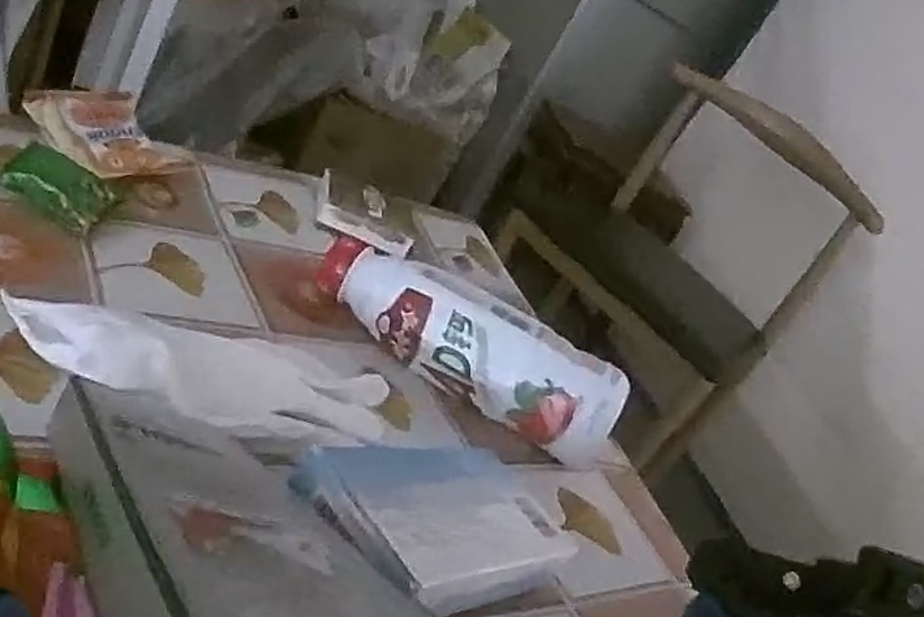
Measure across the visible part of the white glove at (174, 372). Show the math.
True size ≈ 18.4 cm
Opposite edges: (23, 340), (384, 418)
Apparent size = √((384 − 23)² + (418 − 340)²) = 369 px
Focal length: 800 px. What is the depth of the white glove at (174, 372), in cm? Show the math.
Depth = focal length × true size ÷ apparent size = 800 × 18.4 ÷ 369 = 39.9 cm
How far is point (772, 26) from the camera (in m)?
1.622
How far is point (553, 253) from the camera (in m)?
1.083
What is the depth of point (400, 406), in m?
0.451
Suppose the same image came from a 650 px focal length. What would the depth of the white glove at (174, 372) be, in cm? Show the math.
Depth = focal length × true size ÷ apparent size = 650 × 18.4 ÷ 369 = 32.4 cm
